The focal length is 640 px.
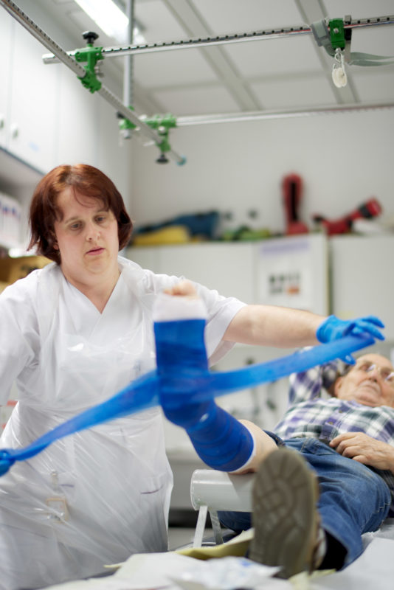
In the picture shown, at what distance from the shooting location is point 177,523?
3641 millimetres

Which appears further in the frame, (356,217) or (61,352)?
(356,217)

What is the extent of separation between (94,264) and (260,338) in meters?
0.41

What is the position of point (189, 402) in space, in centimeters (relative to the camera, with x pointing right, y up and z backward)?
(-1, -17, -102)

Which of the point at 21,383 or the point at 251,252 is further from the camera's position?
the point at 251,252

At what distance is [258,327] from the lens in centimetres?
143

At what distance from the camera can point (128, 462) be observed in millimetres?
1436

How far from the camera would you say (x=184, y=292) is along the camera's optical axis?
1.03 m

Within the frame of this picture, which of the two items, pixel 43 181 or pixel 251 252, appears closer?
pixel 43 181

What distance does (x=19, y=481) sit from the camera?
4.66ft

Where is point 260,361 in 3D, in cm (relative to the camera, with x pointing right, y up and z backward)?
(40, -41, -395)

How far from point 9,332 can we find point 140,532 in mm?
546

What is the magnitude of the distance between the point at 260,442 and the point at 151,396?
1.18 feet

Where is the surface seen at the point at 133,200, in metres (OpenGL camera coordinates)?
(-0.46, 0.69, -4.61)

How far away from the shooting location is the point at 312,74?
3.65 m

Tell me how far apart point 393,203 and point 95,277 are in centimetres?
301

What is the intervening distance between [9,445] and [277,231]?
3.01 m

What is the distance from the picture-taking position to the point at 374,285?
371 cm

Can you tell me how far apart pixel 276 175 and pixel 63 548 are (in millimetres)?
3297

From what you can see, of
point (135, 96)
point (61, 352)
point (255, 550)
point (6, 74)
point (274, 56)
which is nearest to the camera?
point (255, 550)

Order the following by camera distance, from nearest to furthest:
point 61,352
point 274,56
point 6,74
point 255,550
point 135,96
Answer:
1. point 255,550
2. point 61,352
3. point 6,74
4. point 274,56
5. point 135,96

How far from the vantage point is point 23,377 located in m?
1.43

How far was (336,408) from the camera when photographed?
6.71ft
